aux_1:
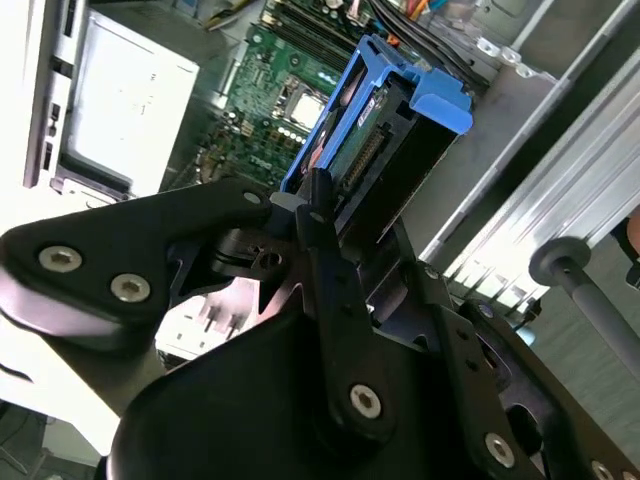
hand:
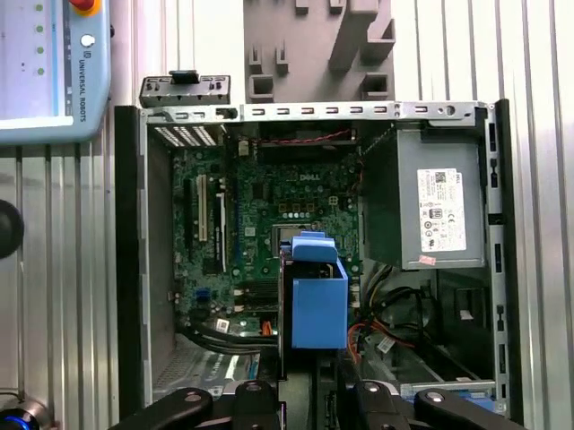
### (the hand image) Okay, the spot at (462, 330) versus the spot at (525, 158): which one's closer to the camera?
the spot at (462, 330)

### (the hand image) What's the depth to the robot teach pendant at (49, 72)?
around 45.0 cm

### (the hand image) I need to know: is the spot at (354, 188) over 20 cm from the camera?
yes

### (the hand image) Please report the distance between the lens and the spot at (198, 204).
around 46.3 cm

